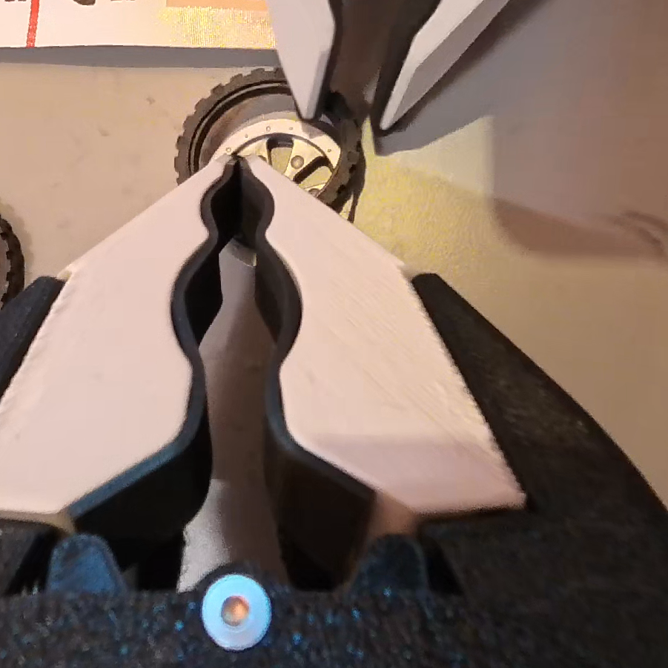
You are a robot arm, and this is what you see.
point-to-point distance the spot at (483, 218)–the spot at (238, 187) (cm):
6.0
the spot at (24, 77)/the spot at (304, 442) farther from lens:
spot at (24, 77)
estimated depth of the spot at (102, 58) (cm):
15.4
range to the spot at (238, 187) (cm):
12.3
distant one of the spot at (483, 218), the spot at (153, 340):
spot at (483, 218)
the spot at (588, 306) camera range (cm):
14.4
